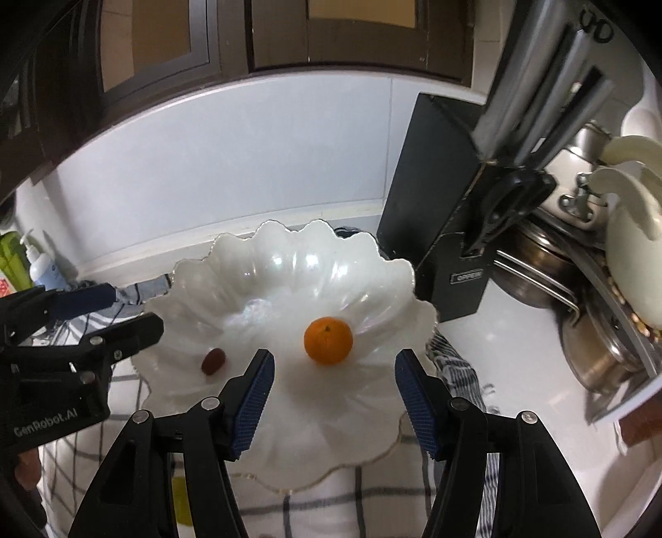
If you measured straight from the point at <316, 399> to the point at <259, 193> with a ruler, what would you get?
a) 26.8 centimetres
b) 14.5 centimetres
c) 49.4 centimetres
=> a)
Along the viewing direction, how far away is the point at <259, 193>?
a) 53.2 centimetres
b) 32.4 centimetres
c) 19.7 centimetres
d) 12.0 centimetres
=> b)
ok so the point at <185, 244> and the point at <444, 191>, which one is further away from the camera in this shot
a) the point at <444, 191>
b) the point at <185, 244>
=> b)
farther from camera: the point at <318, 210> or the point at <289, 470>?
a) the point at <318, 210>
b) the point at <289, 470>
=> a)
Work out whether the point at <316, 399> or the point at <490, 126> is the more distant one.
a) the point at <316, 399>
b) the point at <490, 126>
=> a)
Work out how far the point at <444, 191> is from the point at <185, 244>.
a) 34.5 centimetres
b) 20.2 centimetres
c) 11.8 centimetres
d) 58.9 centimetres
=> a)
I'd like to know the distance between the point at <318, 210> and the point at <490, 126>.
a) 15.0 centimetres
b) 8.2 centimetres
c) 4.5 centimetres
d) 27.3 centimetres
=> d)
